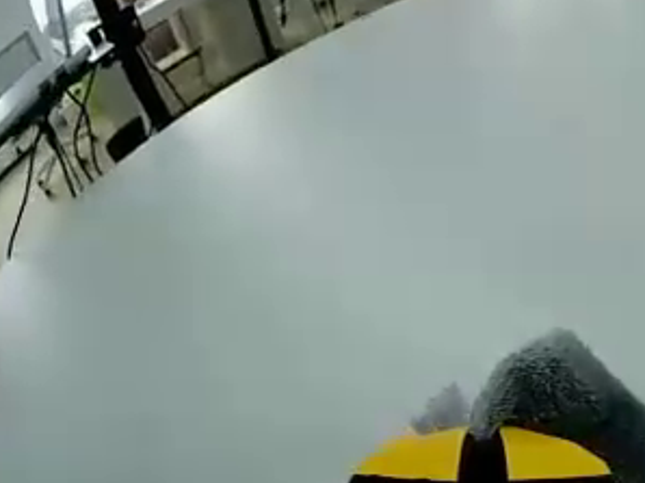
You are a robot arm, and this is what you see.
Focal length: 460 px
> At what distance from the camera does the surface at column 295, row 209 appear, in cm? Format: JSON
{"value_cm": 29.7}
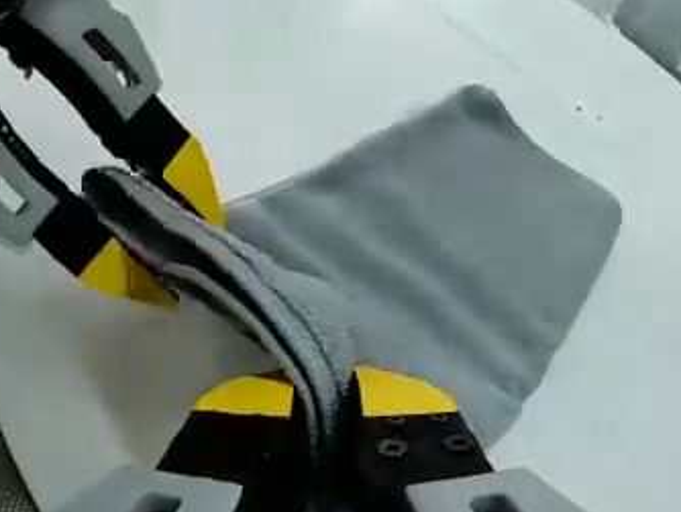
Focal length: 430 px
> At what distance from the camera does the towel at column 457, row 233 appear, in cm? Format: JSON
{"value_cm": 28.0}
